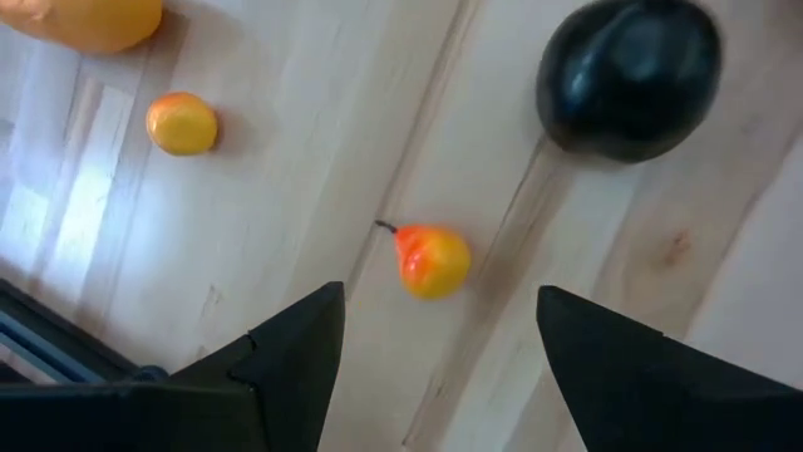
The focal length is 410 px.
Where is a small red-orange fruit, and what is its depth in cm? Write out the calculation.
Position in the image: (432, 261)
Opposite edges: (418, 298), (425, 224)
Size in the image = sqrt((425 - 418)^2 + (298 - 224)^2) = 74 px
Physical size ≈ 3.2 cm
Distance from the camera = focal length * physical size / size in the image = 410 * 3.2 / 74 = 17.7 cm
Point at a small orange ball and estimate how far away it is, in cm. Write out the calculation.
Position in the image: (182, 123)
Opposite edges: (183, 91), (183, 155)
Size in the image = 155 - 91 = 64 px
Physical size ≈ 3.2 cm
Distance from the camera = focal length * physical size / size in the image = 410 * 3.2 / 64 = 20.5 cm
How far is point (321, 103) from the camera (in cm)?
20.1
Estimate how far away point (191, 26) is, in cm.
21.8
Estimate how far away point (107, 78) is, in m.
0.24
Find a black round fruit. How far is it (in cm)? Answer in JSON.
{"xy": [630, 77], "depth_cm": 12.4}
